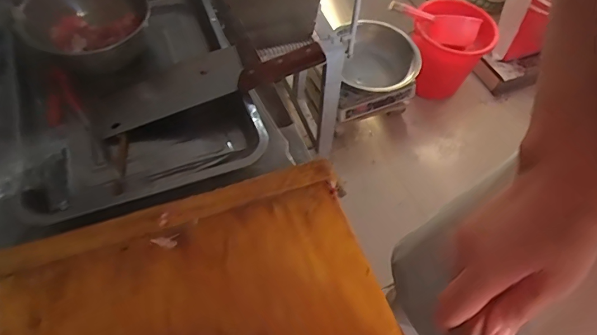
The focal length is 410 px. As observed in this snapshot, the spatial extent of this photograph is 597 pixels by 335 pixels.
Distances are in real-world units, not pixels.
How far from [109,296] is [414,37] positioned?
1608 millimetres

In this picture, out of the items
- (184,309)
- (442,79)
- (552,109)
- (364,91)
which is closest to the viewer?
(552,109)

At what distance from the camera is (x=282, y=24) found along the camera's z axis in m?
1.05

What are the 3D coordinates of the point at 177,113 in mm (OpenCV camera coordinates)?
(-156, -70, 533)

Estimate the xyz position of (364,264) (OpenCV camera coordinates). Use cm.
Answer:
(6.8, 10.1, 42.6)

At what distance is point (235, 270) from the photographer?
1.371ft

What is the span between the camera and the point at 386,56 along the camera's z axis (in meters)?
1.61

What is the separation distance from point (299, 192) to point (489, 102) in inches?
64.51

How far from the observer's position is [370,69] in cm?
158.2

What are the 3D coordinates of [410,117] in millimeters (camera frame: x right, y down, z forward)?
(461, -207, 1706)

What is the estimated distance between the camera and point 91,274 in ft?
1.33

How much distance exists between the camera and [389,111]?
1.69 metres

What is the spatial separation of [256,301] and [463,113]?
162.4 cm

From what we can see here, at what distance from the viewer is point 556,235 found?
280 millimetres

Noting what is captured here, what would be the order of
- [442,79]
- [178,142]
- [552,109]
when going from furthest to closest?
[442,79] → [178,142] → [552,109]

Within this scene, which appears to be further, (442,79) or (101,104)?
(442,79)

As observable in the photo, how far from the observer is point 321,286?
418mm

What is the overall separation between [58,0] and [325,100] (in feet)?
2.73

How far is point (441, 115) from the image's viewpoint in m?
1.76

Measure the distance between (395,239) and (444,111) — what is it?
23.64 inches

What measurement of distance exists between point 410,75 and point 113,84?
48.15 inches

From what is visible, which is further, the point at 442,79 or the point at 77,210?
the point at 442,79

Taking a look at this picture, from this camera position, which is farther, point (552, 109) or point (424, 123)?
point (424, 123)
